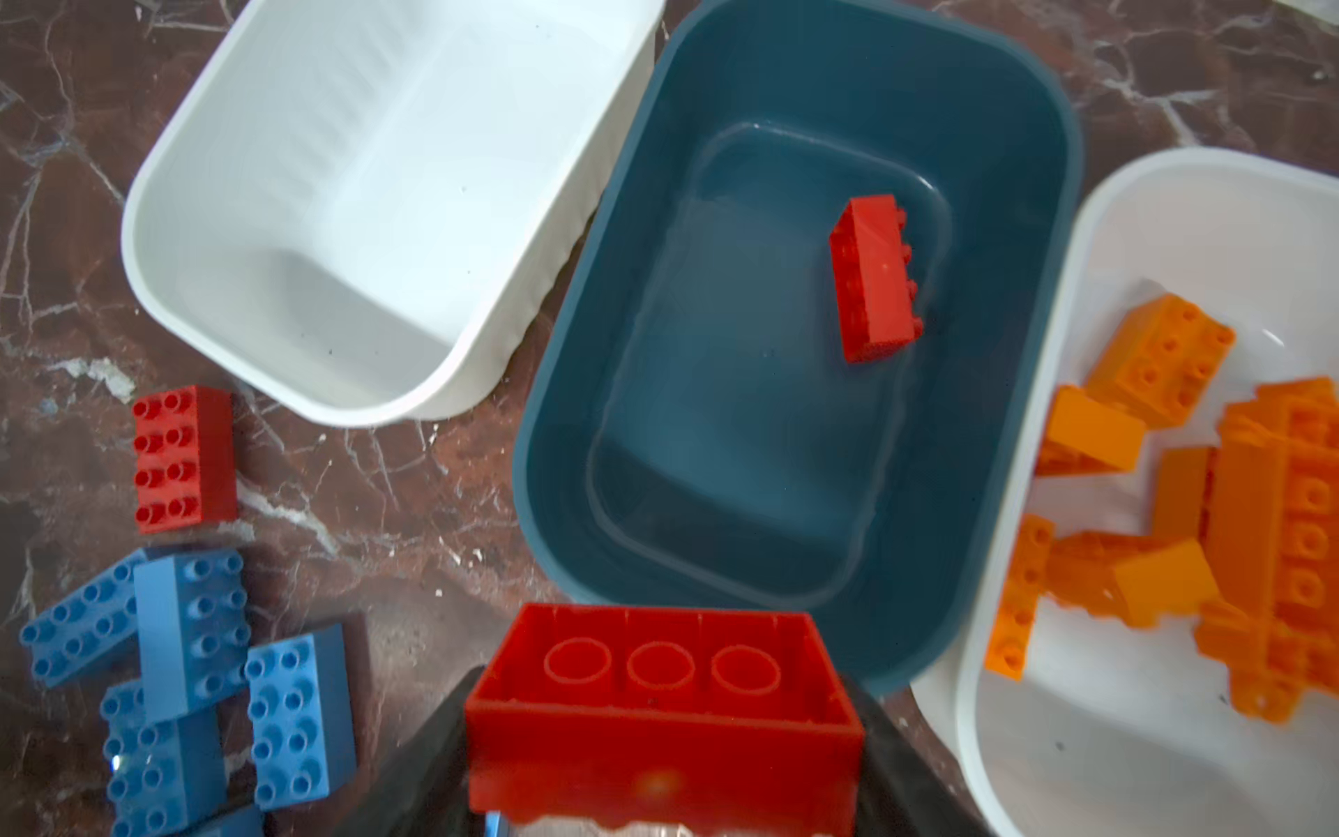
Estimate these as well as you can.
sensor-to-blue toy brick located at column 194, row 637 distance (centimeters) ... 20.9
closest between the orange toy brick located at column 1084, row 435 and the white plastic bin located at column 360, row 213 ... orange toy brick
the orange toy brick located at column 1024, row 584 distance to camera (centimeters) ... 19.3
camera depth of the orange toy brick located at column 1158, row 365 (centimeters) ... 20.5
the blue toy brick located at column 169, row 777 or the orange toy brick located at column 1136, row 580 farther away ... blue toy brick
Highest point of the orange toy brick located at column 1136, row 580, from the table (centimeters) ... 5.0
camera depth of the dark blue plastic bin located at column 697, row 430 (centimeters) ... 23.1
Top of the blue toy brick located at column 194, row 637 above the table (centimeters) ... 3.1
